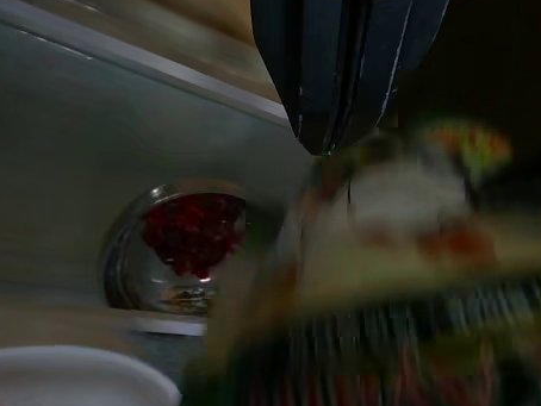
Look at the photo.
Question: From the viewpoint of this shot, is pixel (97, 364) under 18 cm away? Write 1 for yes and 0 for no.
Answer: 0

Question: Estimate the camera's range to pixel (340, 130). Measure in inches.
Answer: 3.7

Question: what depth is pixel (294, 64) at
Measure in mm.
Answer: 80

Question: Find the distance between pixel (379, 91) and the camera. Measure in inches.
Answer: 3.3

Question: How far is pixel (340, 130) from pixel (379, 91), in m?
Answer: 0.013

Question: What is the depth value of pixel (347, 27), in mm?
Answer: 74

